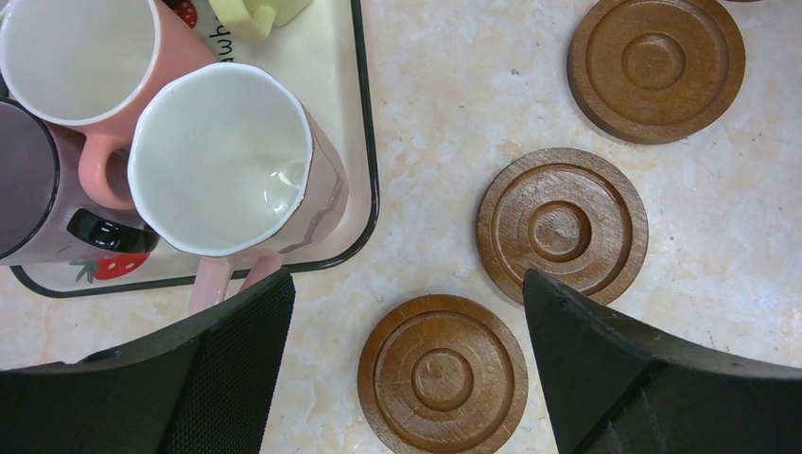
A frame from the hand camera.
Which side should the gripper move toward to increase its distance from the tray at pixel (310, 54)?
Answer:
right
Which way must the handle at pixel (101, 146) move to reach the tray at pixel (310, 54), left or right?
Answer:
right
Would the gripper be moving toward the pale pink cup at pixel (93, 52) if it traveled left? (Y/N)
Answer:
Y
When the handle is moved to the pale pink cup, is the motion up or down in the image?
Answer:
up
